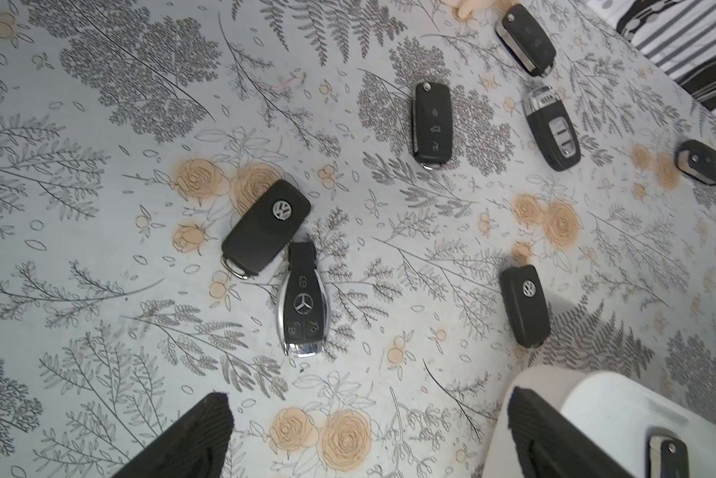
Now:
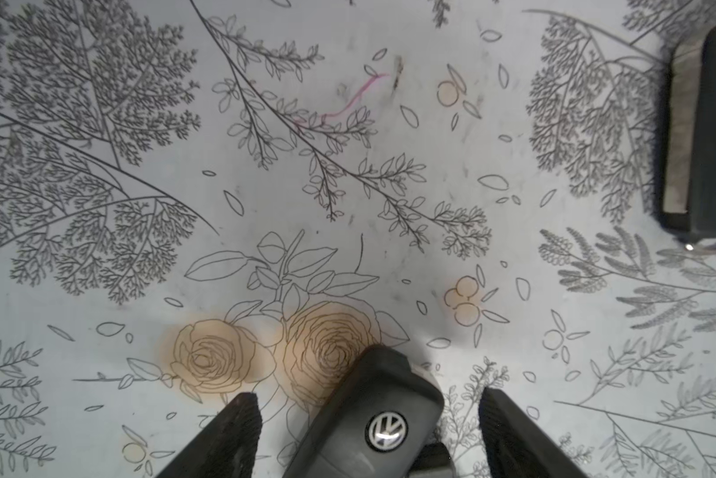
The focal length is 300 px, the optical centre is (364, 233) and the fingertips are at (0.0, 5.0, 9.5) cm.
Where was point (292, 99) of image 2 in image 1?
[258, 77]
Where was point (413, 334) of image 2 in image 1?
[302, 187]
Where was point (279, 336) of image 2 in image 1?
[235, 174]
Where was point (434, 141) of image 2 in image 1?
[317, 106]
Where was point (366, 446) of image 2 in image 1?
[271, 215]
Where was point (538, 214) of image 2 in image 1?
[362, 144]
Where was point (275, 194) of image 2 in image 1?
[244, 111]
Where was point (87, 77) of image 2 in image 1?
[173, 50]
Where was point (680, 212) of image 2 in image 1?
[417, 150]
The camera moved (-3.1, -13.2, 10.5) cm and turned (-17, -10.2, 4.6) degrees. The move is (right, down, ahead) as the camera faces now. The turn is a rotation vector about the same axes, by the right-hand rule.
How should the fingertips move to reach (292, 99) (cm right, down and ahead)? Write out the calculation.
Match in image 1: (258, 77)
Lens distortion: small, but non-square pixels can throw off triangulation
Depth ≈ 9.4 cm
Right of the camera ≈ -2.3 cm
Down from the camera ≈ -4.0 cm
Offset = (right, down, depth) − fingertips = (-2.3, -4.0, 9.4) − (0.0, 5.0, 9.5) = (-2.3, -9.0, -0.1) cm
Between the fingers? no
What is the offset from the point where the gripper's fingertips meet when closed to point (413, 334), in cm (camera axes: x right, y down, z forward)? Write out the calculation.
Match in image 1: (302, 187)
Lens distortion: small
Without the rotation = (302, 187) rotated by (17, 10.2, -4.6) degrees = (346, 94)
Disparity in y = 94 − 334 = -240 px
Pixels from centre = 94 − 233 = -139 px
Depth = (focal length × move down − pixels from centre × move ahead) ÷ disparity = (300 × (-13.2) − (-139) × 10.5) ÷ (-240) = (-3960 − (-1459.5)) ÷ (-240) = -2500.5 ÷ (-240) = 10.4 cm
Right of the camera ≈ 1.7 cm
Down from the camera ≈ 3.3 cm
Offset = (right, down, depth) − fingertips = (1.7, 3.3, 10.4) − (0.0, 5.0, 9.5) = (1.7, -1.7, 0.9) cm
Between the fingers? no
